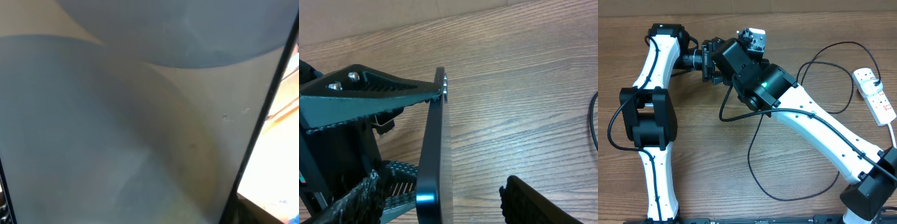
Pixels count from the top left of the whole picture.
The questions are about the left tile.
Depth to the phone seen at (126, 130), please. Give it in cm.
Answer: The phone seen at (126, 130) is at a depth of 7.1 centimeters.
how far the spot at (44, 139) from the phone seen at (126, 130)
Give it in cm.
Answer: The spot at (44, 139) and the phone seen at (126, 130) sit about 2.3 centimeters from each other.
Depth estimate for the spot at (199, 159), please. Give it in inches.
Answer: The distance between the lens and the spot at (199, 159) is 3.1 inches.
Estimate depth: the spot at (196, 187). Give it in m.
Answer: Looking through the camera, the spot at (196, 187) is about 0.083 meters away.
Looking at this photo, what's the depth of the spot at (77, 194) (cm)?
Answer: The spot at (77, 194) has a depth from the camera of 8.0 centimeters.
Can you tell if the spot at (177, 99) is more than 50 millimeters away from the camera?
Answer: Yes.
